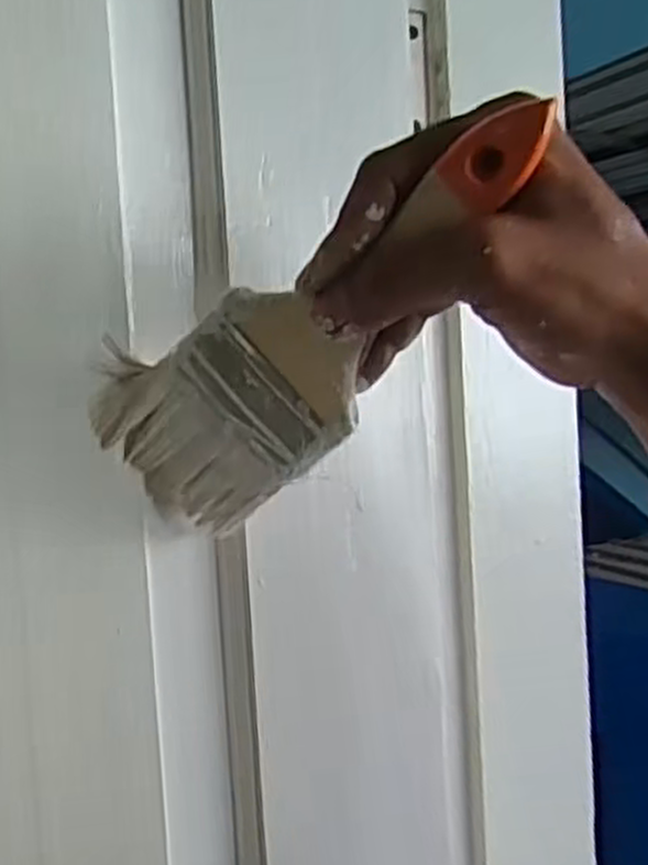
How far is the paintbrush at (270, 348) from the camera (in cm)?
33.3
